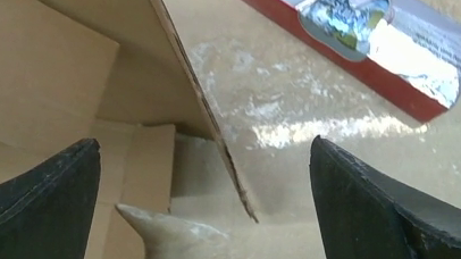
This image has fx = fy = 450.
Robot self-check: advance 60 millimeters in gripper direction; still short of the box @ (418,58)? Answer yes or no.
Yes

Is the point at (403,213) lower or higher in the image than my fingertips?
Lower

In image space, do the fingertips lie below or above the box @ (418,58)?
Below

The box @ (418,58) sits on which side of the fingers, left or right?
right

